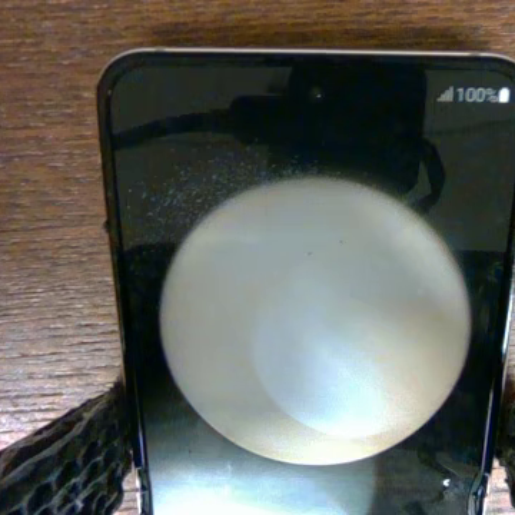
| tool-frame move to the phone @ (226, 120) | left: 2 cm; up: 6 cm; forward: 1 cm |
